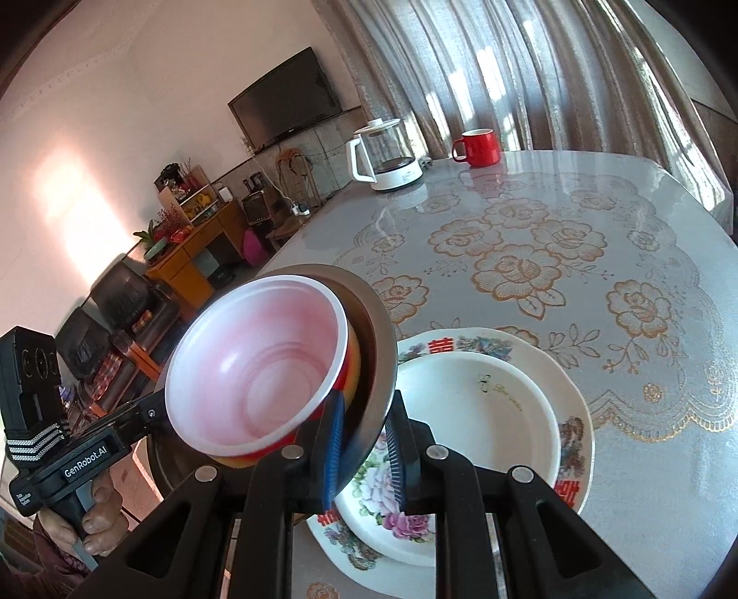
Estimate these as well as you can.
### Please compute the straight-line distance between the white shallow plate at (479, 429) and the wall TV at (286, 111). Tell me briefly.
Best guess: 95 inches.

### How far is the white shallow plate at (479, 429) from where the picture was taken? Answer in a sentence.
It's roughly 7 inches from the lens.

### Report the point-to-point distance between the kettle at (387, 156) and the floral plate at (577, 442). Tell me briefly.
About 26 inches, straight-line.

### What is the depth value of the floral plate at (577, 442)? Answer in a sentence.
It's roughly 5 inches from the lens.

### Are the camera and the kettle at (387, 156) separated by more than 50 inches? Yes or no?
No

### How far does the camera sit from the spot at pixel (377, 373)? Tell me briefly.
About 5 inches.

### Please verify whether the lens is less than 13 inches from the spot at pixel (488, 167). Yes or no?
No

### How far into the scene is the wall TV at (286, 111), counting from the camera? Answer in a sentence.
The camera is 67 inches from the wall TV at (286, 111).

